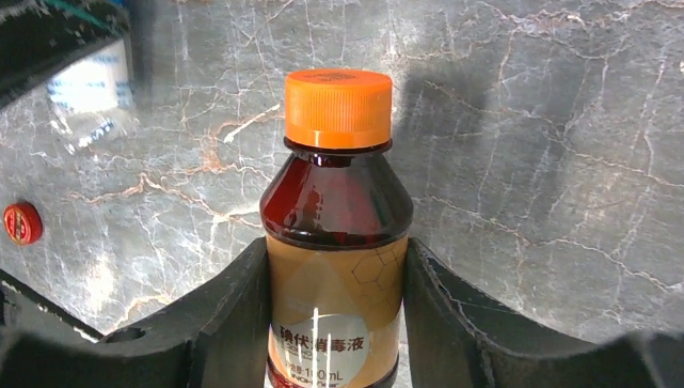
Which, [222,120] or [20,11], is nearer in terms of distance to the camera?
[20,11]

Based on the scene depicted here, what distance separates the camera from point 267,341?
0.423 ft

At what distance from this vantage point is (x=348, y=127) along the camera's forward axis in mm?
112

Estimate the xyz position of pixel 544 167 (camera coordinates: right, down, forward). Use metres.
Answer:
(0.069, -0.009, 0.156)

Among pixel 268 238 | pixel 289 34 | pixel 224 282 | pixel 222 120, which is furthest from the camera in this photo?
pixel 222 120

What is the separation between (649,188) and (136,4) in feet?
0.72

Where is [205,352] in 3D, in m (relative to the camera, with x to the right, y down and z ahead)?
(-0.021, 0.025, 0.071)

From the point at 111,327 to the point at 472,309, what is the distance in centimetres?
25.4

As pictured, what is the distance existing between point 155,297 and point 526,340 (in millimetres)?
227

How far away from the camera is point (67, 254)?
10.77 inches

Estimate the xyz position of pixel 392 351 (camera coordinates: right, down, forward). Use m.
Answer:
(0.015, 0.047, 0.137)

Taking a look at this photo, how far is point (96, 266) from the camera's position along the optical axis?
26.6cm

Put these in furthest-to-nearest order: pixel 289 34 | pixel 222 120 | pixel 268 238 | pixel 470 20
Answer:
pixel 222 120, pixel 289 34, pixel 470 20, pixel 268 238

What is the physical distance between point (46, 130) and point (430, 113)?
0.710 feet

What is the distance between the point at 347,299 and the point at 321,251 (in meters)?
0.02

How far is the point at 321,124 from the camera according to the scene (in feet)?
0.37

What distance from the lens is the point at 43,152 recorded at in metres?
0.26

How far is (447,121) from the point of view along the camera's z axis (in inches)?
6.53

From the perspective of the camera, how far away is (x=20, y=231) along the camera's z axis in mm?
276

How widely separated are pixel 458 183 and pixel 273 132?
0.08 meters

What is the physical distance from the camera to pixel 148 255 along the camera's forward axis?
0.805 ft

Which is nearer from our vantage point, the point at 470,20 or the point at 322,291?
the point at 322,291
